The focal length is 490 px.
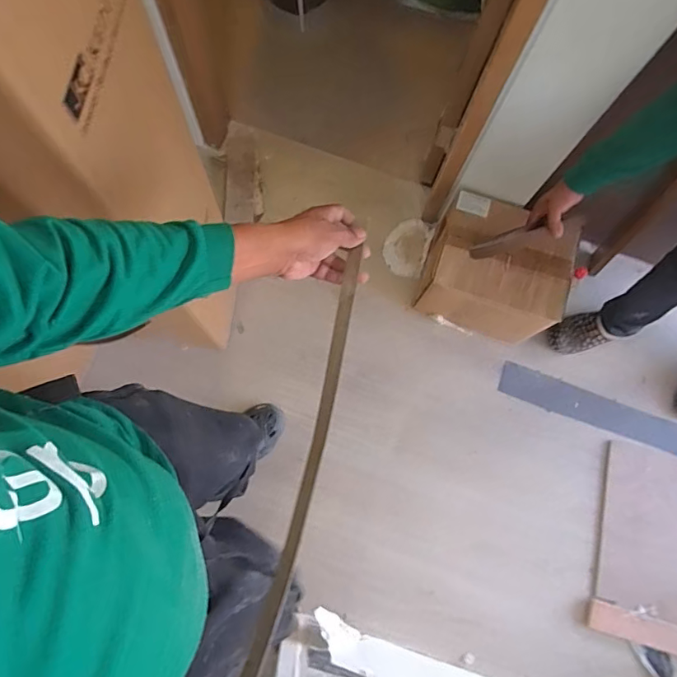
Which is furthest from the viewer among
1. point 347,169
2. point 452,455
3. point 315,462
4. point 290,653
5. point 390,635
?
point 347,169

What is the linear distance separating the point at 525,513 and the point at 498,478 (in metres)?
0.115

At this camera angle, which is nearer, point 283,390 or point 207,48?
point 283,390

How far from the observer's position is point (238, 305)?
1.436 m

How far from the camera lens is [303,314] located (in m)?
1.438

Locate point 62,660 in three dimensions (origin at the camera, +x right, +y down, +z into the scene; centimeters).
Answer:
(-13.5, 15.7, 23.7)

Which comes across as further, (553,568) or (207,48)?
(207,48)

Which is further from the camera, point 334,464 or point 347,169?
point 347,169

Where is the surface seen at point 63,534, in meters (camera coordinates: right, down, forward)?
(-0.154, 0.109, 0.272)

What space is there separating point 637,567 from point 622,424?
38.5 centimetres

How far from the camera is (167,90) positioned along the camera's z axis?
71.4cm

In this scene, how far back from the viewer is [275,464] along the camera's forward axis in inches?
52.02

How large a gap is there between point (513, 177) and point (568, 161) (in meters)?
0.147

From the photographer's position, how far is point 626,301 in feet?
4.326

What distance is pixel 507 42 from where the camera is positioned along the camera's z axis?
897 millimetres

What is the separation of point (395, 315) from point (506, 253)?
374 mm

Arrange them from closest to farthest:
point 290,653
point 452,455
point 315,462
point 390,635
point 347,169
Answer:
point 315,462
point 290,653
point 390,635
point 452,455
point 347,169

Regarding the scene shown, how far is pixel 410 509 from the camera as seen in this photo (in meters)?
1.359

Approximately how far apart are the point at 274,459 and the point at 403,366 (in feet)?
1.490

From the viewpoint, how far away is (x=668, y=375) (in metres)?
1.433

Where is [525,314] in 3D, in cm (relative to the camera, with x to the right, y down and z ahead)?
(47.1, -6.1, 122.1)

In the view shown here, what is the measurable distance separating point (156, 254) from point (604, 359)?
1.368m

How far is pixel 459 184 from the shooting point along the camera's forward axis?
1.261m
